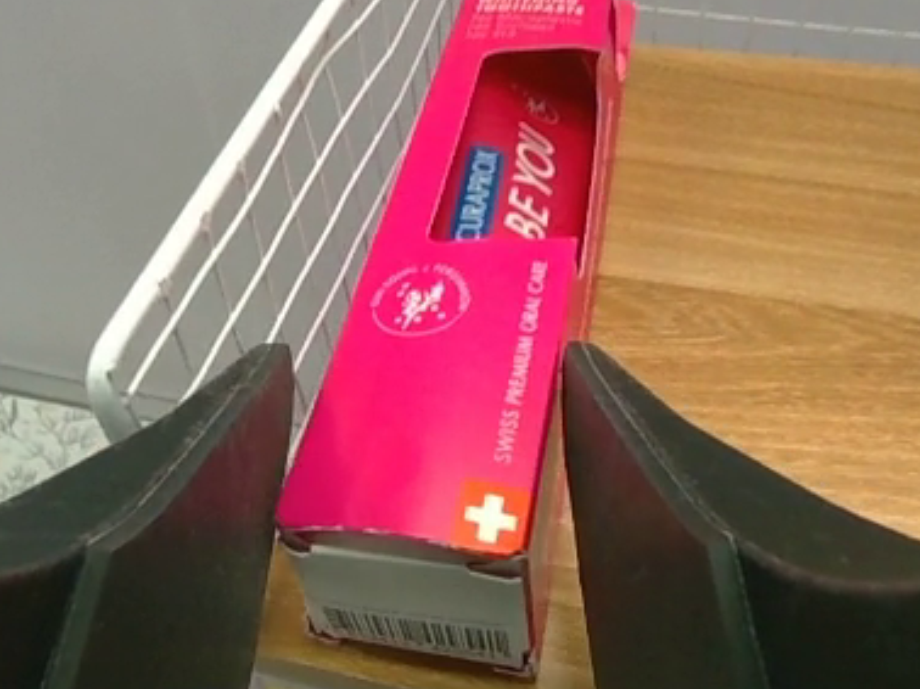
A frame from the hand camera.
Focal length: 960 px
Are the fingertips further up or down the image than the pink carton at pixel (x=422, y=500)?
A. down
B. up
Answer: B. up
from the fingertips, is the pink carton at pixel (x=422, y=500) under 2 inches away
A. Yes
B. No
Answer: A. Yes
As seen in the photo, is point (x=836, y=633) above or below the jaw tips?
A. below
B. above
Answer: A. below
